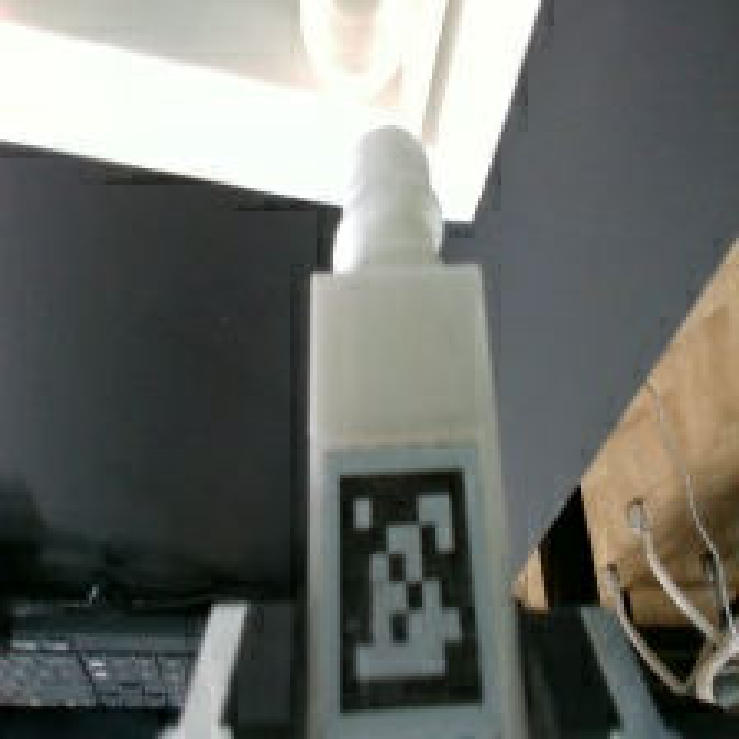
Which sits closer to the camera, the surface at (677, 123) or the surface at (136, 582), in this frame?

the surface at (677, 123)

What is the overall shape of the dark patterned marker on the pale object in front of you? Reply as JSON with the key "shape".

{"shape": "rectangle"}

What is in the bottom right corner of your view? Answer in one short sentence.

There are several pale cables next to a wooden surface.

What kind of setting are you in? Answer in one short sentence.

I'm indoors, with a bright light overhead, dark surfaces around and some cables off to one side.

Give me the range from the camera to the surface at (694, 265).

roughly 26.6 cm

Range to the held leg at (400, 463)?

roughly 7.8 cm

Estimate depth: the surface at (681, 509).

roughly 239.3 cm

